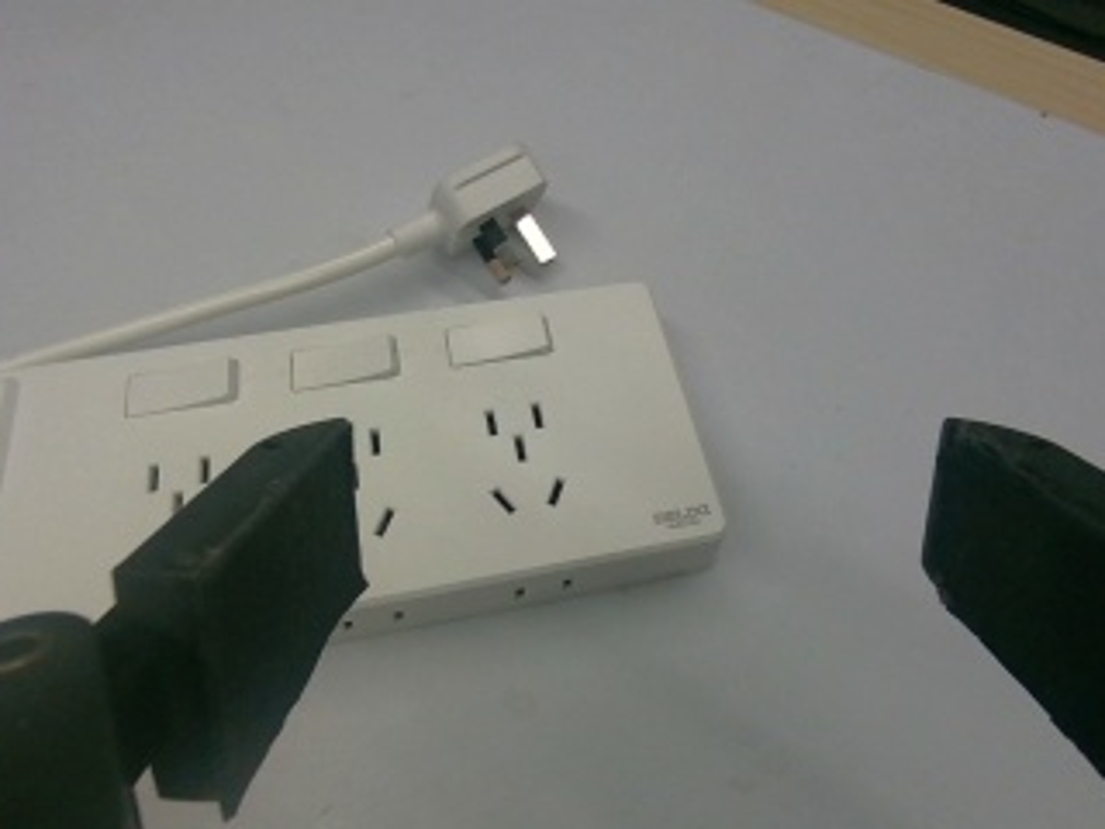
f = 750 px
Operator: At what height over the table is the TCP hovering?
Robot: The drop is 3.9 in.
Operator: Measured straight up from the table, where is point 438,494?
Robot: Its height is 0.9 in.
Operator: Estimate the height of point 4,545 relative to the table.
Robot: It's 1.0 in up.
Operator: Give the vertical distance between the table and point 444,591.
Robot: It's 0.9 in up.
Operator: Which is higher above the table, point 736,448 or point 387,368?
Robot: Point 387,368 is higher.
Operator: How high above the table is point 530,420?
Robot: It's 0.9 in up.
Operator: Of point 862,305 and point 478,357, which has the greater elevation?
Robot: It's point 478,357.
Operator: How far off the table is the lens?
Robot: It's 7.9 in up.
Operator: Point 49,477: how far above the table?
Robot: Its height is 1.0 in.
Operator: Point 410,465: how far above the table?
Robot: Its height is 0.9 in.
